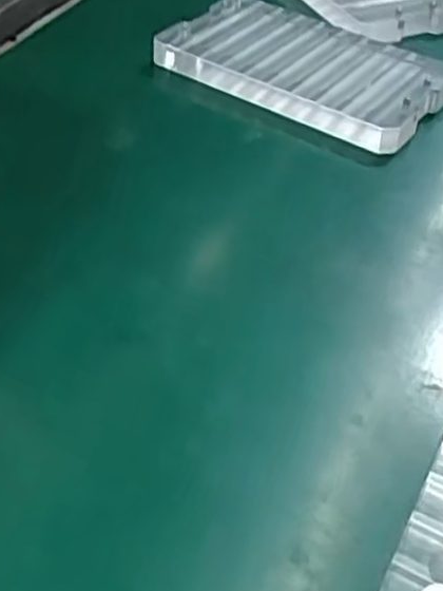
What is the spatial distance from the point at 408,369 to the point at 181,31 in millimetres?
203

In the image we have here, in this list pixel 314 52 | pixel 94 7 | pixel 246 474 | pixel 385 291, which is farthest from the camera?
pixel 94 7

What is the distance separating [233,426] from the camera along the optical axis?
0.22 m

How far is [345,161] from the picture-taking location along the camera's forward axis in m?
0.32

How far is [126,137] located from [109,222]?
0.05m

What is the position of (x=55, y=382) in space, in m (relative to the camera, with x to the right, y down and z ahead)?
(-0.047, 0.024, 0.232)

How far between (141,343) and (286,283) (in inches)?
2.11

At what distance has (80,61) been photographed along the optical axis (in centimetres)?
36.7

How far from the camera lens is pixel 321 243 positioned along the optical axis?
0.28 metres

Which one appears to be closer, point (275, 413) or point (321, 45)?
point (275, 413)

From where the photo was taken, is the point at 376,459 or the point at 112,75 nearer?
the point at 376,459

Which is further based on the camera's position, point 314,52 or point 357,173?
point 314,52

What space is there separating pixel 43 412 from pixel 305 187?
135 millimetres

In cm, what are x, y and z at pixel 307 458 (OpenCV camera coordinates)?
(2.3, 4.3, 21.8)

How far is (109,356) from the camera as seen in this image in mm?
241

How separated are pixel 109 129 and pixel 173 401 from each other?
0.14 metres

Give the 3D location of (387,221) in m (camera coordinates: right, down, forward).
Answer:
(0.060, -0.027, 0.290)

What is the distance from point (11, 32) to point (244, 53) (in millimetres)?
116

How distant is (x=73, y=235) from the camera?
27.9 cm

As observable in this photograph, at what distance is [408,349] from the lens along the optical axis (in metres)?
0.24

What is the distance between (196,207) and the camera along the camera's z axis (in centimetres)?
29.3

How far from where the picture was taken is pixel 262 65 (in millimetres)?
343

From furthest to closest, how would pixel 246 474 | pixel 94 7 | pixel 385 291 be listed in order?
pixel 94 7
pixel 385 291
pixel 246 474
